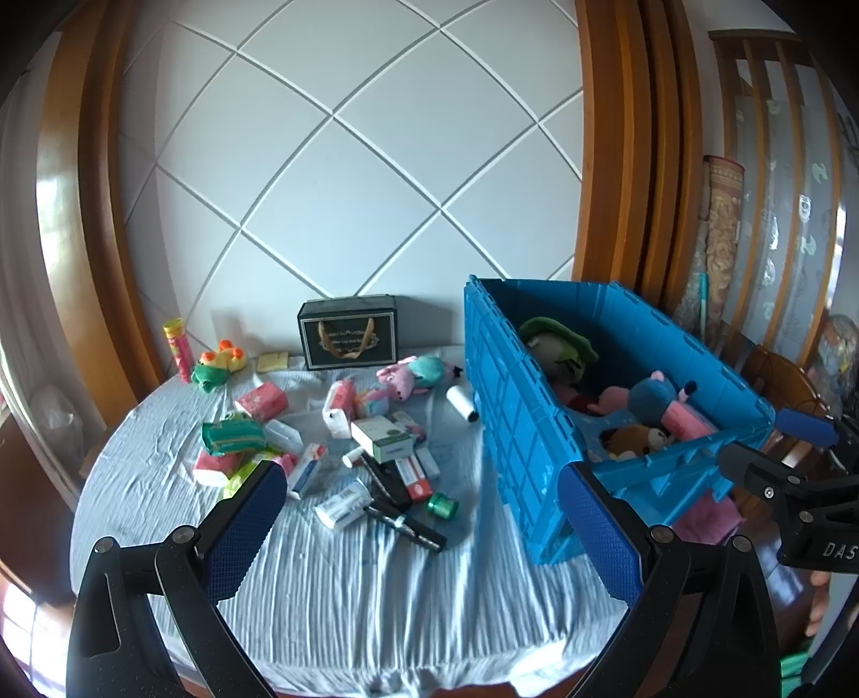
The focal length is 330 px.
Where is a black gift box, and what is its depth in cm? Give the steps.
Pixel: (349, 332)
Edges: (300, 336), (397, 330)
Span in the image = √((397 - 300)² + (336 - 330)²) = 97 px
Actual span ≈ 27.0 cm
Depth = focal length · actual span / span in the image = 330 · 27.0 / 97 = 91.9 cm
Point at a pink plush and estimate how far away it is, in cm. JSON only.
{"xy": [402, 376], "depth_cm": 79.2}
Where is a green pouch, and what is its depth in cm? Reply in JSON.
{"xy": [234, 436], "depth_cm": 59.7}
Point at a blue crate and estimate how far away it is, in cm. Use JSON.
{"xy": [509, 424], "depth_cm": 42.4}
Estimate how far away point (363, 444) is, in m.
0.638
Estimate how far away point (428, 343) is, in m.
1.075
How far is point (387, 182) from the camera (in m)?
0.802
